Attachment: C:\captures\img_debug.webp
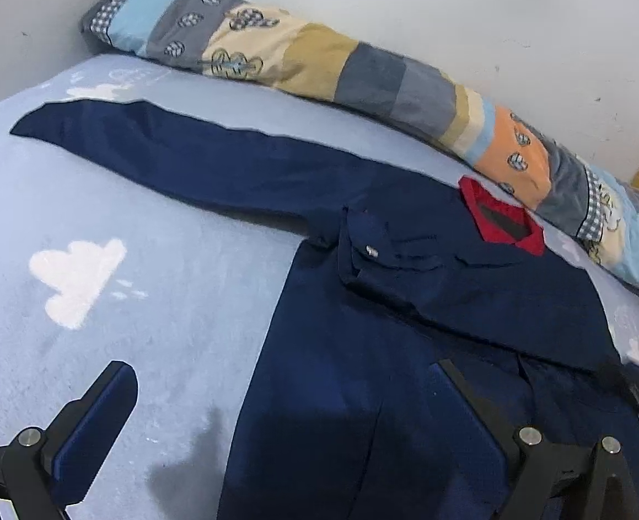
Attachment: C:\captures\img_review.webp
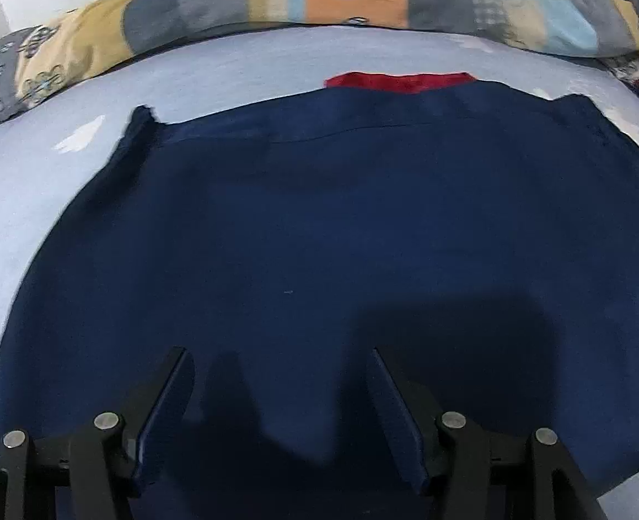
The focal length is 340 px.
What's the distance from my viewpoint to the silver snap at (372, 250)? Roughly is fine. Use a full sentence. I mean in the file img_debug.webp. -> The silver snap at (372, 250) sits 339 mm from the camera.
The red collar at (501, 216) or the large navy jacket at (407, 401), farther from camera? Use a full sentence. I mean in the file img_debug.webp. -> For the red collar at (501, 216) versus the large navy jacket at (407, 401), the deeper object is the red collar.
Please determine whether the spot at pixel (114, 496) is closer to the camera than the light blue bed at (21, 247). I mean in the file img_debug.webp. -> yes
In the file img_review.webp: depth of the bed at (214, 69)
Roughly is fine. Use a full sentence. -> The depth of the bed at (214, 69) is 399 mm.
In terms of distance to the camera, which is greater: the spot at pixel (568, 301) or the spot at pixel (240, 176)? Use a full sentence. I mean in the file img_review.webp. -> Depth comparison of the spot at pixel (568, 301) and the spot at pixel (240, 176): the farther is the spot at pixel (240, 176).
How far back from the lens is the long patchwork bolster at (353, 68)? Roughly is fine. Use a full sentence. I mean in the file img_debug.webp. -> The long patchwork bolster at (353, 68) lies at roughly 561 mm from the camera.
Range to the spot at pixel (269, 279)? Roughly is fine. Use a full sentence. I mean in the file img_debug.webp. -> The depth of the spot at pixel (269, 279) is 290 mm.
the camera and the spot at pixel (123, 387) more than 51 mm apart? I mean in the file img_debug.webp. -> yes
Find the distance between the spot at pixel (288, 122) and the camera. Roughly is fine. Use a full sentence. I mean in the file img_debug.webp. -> The camera is separated from the spot at pixel (288, 122) by 543 mm.
